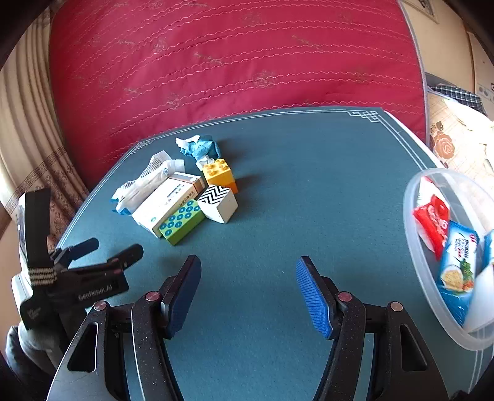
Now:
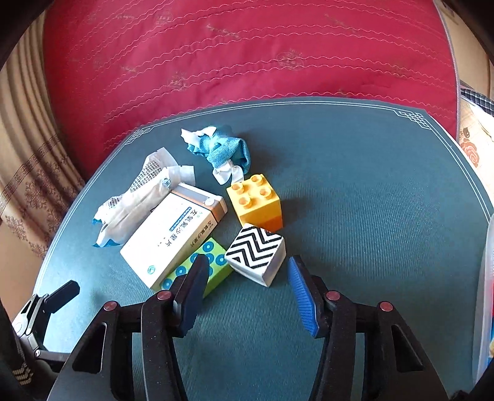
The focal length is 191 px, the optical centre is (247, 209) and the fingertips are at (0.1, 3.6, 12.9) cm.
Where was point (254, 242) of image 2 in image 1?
[214, 192]
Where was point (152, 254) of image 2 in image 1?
[154, 211]
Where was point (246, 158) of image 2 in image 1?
[217, 153]
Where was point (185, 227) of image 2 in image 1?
[177, 194]
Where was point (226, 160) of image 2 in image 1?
[204, 155]
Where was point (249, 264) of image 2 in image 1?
[210, 202]
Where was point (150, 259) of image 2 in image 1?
[153, 214]
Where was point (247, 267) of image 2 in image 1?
[209, 204]
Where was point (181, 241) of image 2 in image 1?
[173, 201]
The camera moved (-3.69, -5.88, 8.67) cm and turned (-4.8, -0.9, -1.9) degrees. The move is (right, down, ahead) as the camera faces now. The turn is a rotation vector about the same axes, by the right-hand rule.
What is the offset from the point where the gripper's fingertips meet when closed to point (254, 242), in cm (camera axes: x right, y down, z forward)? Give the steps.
In image 1: (214, 192)
Lens distortion: small
With the camera's turn undone = (214, 192) rotated by (4.8, 0.9, 1.9) degrees = (218, 175)
Parallax in y = 175 - 242 = -67 px
Pixels from centre = 175 - 209 = -34 px
Depth = (focal length * move down - pixels from centre * move ahead) / parallax = (191 * (-5.88) - (-34) * 8.67) / (-67) = (-1123.08 - (-294.78)) / (-67) = -828.3 / (-67) = 12.4 cm
Right of the camera = (x - centre x) * depth / focal length = (254 - 247) * 12.4 / 191 = 0.5 cm
Down from the camera = (y - centre y) * depth / focal length = (242 - 209) * 12.4 / 191 = 2.1 cm
Offset = (right, down, depth) - fingertips = (0.5, 2.1, 12.4) - (0.1, 3.6, 12.9) = (0.4, -1.5, -0.5) cm
Between the fingers? maybe
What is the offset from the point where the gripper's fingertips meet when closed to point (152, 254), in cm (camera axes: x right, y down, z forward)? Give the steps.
In image 1: (154, 211)
Lens distortion: too large to triangulate
Estimated depth ~ 14.4 cm
Right of the camera ~ -8.1 cm
Down from the camera ~ 3.8 cm
Offset = (right, down, depth) - fingertips = (-8.1, 3.8, 14.4) - (0.1, 3.6, 12.9) = (-8.2, 0.2, 1.5) cm
Between the fingers? no
